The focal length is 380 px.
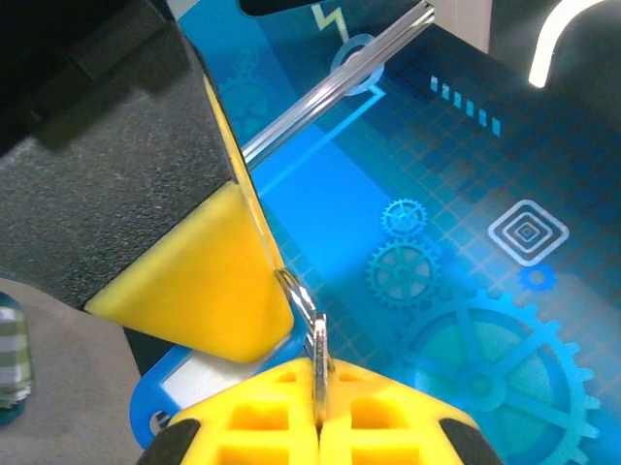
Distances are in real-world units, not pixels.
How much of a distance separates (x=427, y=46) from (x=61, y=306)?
2.927ft

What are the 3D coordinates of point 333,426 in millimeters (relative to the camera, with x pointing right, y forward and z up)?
(4, 62, -31)

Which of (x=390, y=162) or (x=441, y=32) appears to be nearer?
(x=390, y=162)

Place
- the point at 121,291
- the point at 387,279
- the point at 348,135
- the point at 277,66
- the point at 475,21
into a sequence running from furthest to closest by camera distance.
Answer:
the point at 475,21
the point at 348,135
the point at 277,66
the point at 387,279
the point at 121,291

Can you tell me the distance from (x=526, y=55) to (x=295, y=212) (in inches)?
90.51

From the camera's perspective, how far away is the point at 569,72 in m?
1.901

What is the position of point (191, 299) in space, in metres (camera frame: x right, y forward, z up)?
(-0.023, 0.073, -0.012)

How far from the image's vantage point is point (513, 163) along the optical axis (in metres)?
0.659

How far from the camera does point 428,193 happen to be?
0.693 m

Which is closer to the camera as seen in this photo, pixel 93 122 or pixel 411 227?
pixel 93 122

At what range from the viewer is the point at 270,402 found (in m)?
0.072

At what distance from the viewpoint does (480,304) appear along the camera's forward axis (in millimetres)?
595

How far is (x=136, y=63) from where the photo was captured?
7.1cm

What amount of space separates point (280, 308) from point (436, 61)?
0.844 m

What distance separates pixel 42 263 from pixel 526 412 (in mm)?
624

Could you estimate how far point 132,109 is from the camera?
0.070m

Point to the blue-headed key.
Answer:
(175,396)

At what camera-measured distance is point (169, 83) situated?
7.1 cm
